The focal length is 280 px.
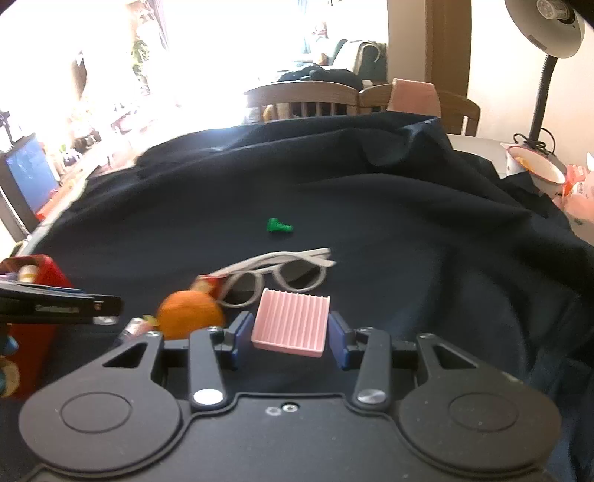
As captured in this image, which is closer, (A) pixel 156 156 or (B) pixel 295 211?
(B) pixel 295 211

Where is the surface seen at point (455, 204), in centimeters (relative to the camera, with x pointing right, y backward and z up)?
(17.9, -25.8, 5.4)

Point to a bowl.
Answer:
[535, 167]

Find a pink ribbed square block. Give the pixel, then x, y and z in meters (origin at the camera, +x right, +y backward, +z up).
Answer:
[291,323], at (0.001, -0.128, -0.032)

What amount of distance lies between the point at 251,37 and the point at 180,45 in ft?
3.764

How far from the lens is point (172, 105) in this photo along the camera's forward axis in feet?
12.664

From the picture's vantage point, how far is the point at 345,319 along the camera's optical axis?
0.741 feet

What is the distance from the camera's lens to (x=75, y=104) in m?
2.031

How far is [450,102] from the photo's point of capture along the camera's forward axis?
2.399ft

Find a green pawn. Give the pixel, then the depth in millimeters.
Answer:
(278, 225), 311 millimeters

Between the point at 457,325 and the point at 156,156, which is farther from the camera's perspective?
the point at 156,156

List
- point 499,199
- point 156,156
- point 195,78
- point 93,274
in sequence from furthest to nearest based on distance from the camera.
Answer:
point 195,78
point 156,156
point 93,274
point 499,199

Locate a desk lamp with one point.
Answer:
(546, 45)

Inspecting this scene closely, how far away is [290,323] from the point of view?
128 millimetres

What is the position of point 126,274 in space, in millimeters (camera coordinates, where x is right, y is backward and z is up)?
(-201, -295, -24)

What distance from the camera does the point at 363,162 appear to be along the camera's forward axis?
1.169ft

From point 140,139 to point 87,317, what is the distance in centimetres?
387.6

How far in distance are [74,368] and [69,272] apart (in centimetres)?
16.7

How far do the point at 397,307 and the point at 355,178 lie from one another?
0.601 feet

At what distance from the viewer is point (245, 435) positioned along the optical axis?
0.046 metres

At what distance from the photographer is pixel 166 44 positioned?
3.144 meters
